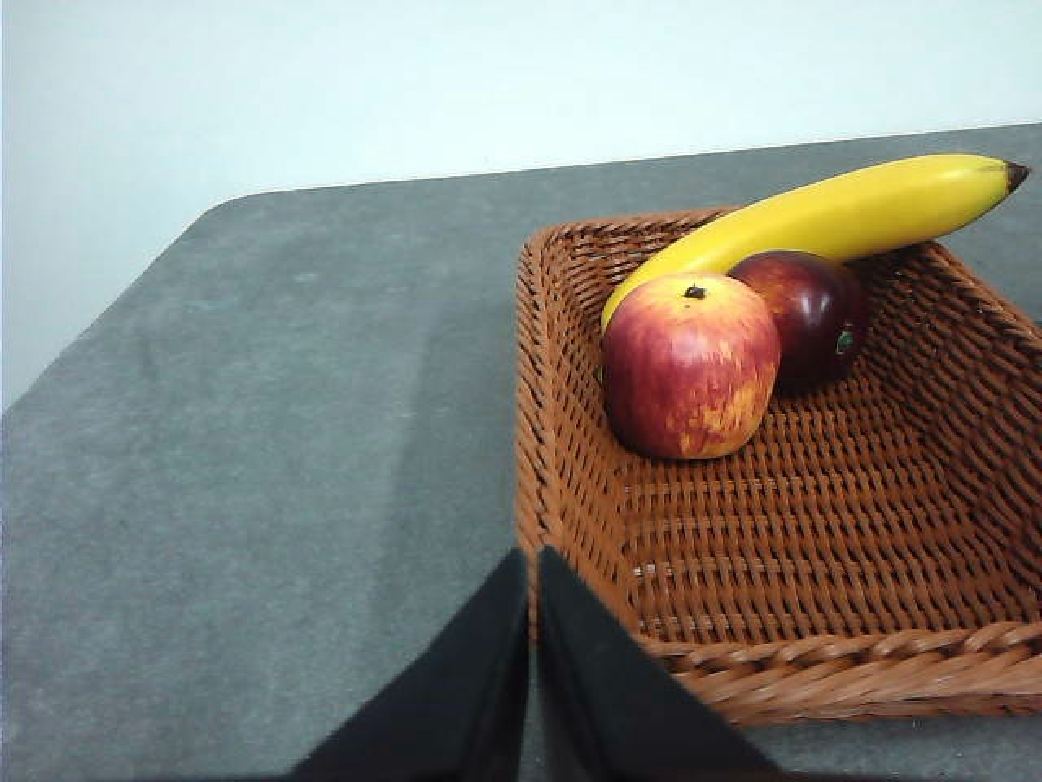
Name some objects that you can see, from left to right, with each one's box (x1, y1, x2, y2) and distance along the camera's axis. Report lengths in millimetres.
1. brown wicker basket: [516, 209, 1042, 723], 265 mm
2. yellow banana: [601, 153, 1029, 329], 335 mm
3. red apple: [602, 274, 780, 459], 273 mm
4. red apple: [728, 249, 869, 393], 316 mm

